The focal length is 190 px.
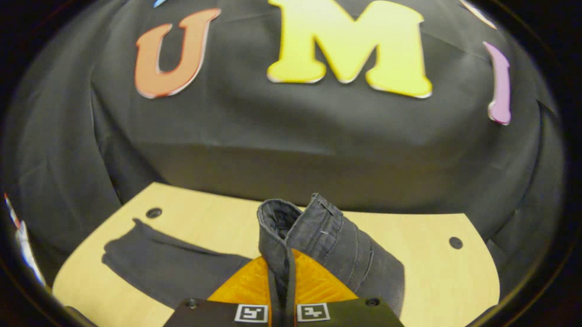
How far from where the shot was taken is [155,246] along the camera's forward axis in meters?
0.282

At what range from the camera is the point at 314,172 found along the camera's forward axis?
442mm

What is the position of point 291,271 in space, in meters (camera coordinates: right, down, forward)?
(0.001, 0.075, 0.100)

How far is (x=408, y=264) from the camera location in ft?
0.921

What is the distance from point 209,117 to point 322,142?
275mm

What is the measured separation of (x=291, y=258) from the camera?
0.374ft

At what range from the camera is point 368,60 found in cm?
31.4

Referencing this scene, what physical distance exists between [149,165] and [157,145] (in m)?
0.082

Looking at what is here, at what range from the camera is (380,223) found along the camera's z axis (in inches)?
15.84

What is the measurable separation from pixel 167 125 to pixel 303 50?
381 mm

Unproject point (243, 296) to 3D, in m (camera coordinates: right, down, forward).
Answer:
(-0.023, 0.077, 0.072)

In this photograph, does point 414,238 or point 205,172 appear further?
point 205,172

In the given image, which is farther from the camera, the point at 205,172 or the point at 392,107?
the point at 205,172

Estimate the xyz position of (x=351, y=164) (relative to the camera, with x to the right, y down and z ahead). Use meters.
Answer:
(0.140, 0.002, 0.419)

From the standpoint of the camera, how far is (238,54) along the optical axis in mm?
349

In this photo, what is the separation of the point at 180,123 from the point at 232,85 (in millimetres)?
171

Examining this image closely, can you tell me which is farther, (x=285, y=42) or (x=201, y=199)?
(x=201, y=199)

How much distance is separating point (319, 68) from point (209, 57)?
25.5 centimetres

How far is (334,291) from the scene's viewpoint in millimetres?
77

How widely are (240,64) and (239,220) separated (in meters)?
0.402

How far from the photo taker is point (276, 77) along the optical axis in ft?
1.177
